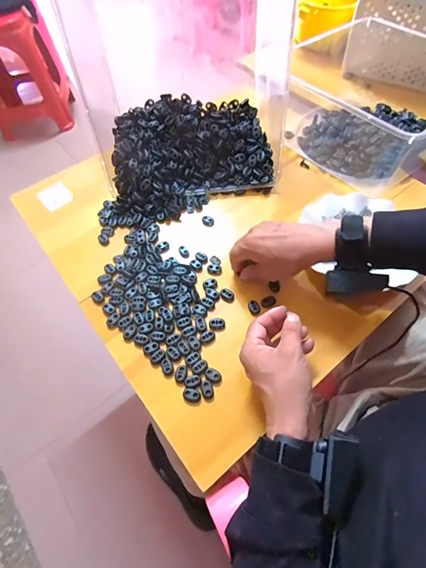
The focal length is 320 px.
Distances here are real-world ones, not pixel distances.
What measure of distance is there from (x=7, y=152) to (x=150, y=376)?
1729mm

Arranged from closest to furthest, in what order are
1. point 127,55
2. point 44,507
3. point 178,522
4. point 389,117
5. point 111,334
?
point 111,334 → point 127,55 → point 389,117 → point 44,507 → point 178,522

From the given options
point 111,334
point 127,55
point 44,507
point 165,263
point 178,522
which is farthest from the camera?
point 178,522

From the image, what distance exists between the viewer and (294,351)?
13.08 inches

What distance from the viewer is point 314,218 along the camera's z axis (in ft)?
1.698

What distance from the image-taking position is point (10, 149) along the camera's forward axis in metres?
1.628

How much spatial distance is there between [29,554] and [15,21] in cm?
182.5

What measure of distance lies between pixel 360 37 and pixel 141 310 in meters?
0.779

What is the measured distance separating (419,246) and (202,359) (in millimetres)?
286

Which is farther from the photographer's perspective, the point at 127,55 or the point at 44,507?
the point at 44,507

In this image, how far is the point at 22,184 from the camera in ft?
4.809

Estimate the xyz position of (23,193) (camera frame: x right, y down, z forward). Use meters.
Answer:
(-0.360, -0.173, 0.613)

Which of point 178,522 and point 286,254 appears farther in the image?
point 178,522

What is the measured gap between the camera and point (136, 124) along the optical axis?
57.7 cm

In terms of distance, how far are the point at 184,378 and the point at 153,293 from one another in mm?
134

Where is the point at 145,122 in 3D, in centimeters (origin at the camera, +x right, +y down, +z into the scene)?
(-12.1, -29.0, 57.8)

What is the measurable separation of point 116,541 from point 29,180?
1450 mm

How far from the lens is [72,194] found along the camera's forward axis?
1.970 ft

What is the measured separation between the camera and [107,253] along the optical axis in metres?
0.521

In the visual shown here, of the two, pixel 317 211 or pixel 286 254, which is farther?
pixel 317 211

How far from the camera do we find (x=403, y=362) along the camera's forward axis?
46.2 centimetres

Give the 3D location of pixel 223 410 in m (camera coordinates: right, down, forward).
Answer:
(0.013, 0.156, 0.396)

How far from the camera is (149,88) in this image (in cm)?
57.8
